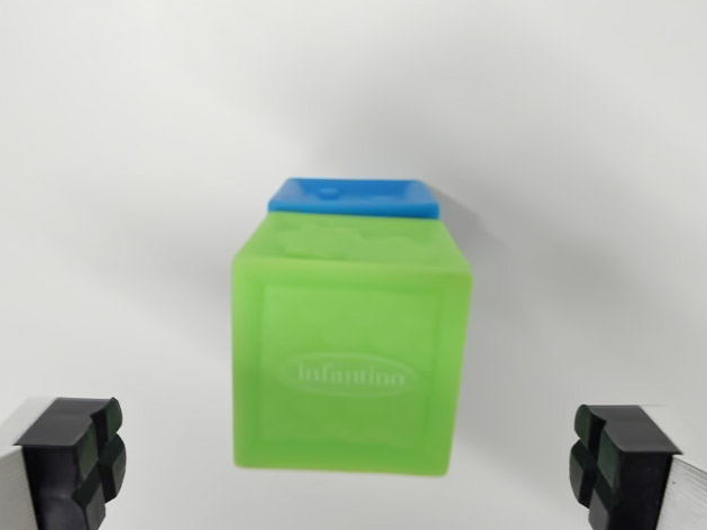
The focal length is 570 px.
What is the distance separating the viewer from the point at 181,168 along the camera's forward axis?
0.226 metres

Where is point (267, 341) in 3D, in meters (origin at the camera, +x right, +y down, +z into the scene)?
(-0.019, 0.017, 0.129)

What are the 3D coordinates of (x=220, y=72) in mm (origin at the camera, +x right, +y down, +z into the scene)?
(-50, -72, 215)

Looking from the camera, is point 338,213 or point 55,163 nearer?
point 338,213

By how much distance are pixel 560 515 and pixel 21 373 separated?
0.252 m

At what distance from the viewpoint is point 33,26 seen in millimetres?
212

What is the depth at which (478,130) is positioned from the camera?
218 mm

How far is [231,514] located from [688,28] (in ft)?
0.915

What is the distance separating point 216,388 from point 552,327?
0.148m

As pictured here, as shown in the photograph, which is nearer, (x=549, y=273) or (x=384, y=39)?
(x=384, y=39)

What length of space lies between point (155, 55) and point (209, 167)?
1.75 inches

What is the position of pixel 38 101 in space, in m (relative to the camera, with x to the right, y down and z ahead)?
(-0.119, -0.062, 0.219)

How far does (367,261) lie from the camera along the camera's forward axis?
12.9 centimetres

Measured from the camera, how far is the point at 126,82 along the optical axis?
217 mm

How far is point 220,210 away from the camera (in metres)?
0.230

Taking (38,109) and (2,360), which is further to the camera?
(2,360)

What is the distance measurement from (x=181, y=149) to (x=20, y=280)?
0.293 ft

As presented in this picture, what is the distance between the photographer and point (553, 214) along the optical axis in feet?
0.744

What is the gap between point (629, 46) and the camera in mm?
208

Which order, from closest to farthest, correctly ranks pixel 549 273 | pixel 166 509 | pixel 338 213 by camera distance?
1. pixel 338 213
2. pixel 549 273
3. pixel 166 509

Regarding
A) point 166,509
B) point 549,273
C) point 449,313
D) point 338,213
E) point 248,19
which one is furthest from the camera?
point 166,509

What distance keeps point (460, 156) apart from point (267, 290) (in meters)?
0.123

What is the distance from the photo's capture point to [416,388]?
132mm
